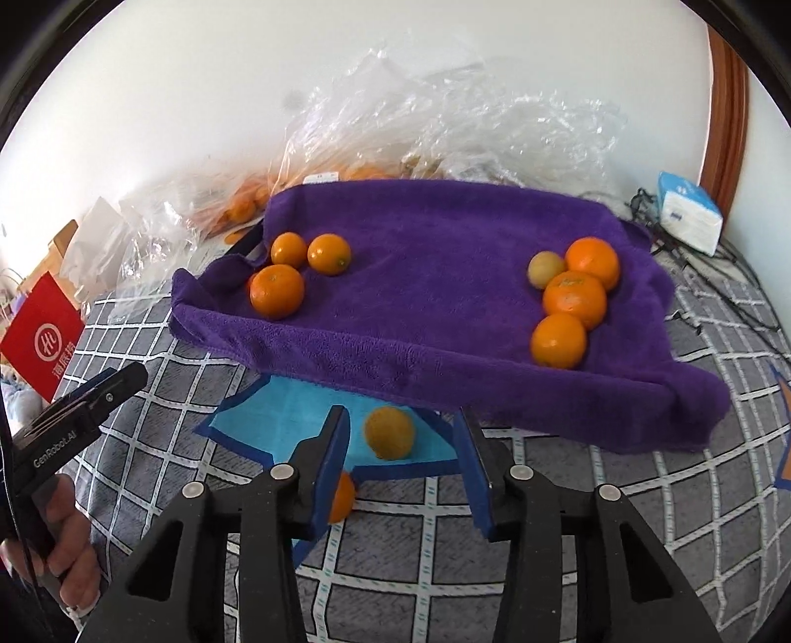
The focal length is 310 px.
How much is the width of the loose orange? Approximately 2.4 cm.
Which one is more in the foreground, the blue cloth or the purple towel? The blue cloth, I think.
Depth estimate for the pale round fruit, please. Its depth is about 18.4 cm.
